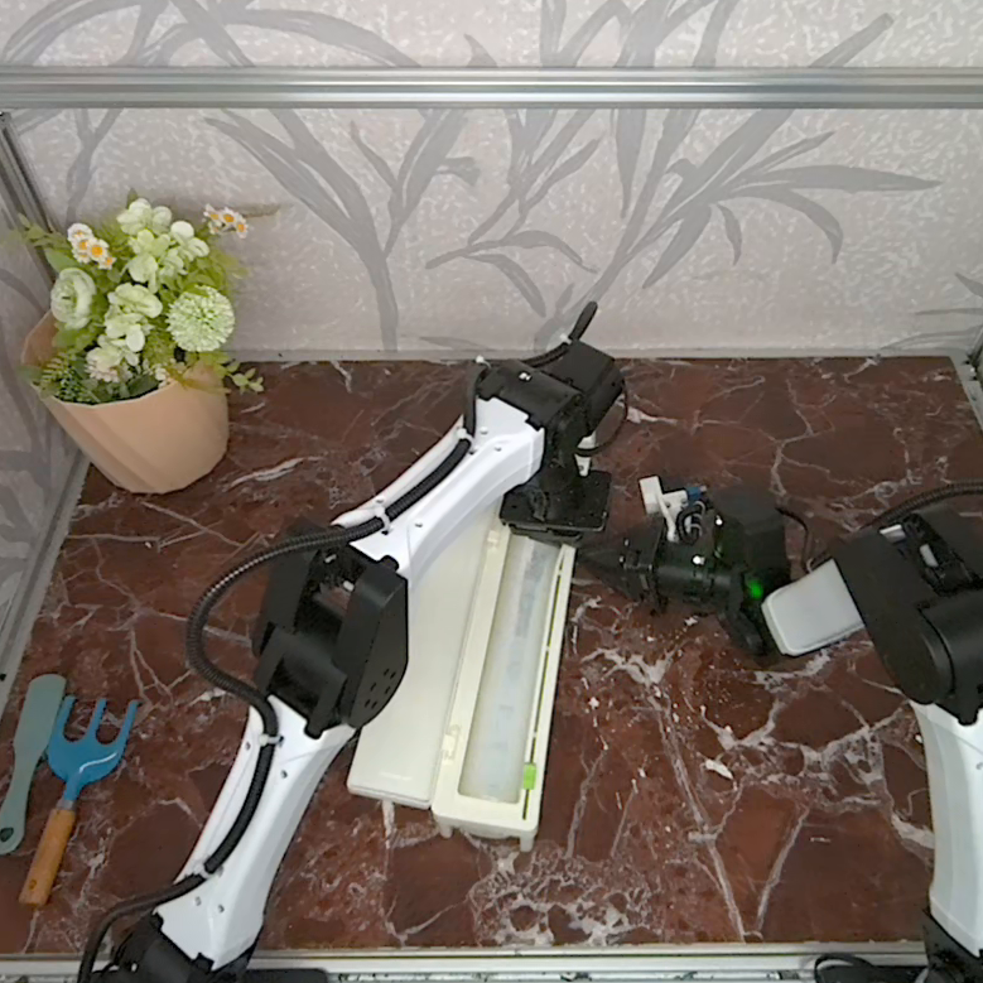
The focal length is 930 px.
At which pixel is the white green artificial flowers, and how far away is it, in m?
(177, 276), 0.887 m
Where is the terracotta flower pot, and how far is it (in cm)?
(179, 429), 97.1 cm
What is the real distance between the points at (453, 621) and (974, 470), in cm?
67.7
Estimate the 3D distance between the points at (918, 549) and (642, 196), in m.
0.573
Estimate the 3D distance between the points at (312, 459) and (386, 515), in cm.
53.7
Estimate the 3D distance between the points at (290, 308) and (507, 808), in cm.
70.7
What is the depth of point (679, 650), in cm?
96.8
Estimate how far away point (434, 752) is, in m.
0.818
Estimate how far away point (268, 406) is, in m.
1.187
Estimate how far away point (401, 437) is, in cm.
115.3
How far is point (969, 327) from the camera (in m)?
1.249
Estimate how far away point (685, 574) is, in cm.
91.9
